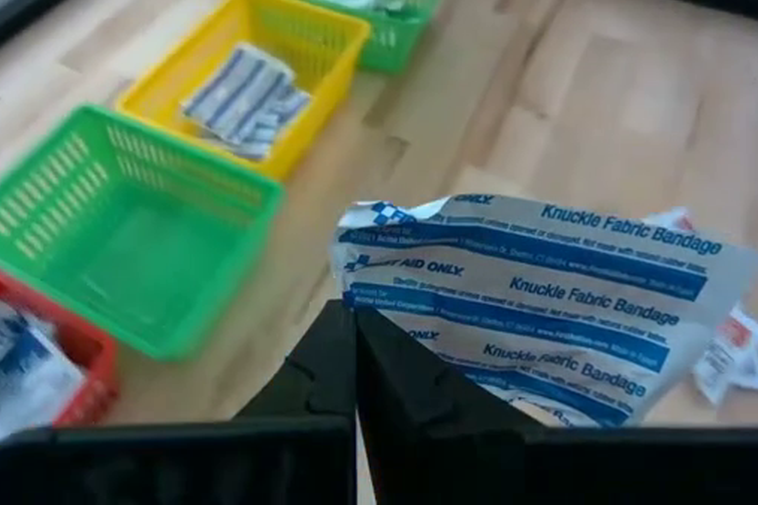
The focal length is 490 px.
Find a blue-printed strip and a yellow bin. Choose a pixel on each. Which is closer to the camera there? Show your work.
Blue-printed strip: at (494, 242), depth ≈ 10.9 cm
Yellow bin: at (314, 36), depth ≈ 36.6 cm
Compare the depths: 10.9 < 36.6
Answer: blue-printed strip
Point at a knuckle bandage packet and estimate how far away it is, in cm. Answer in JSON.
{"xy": [570, 301], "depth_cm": 10.8}
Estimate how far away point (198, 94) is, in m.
0.355
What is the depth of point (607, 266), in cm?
10.5
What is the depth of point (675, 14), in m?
0.432
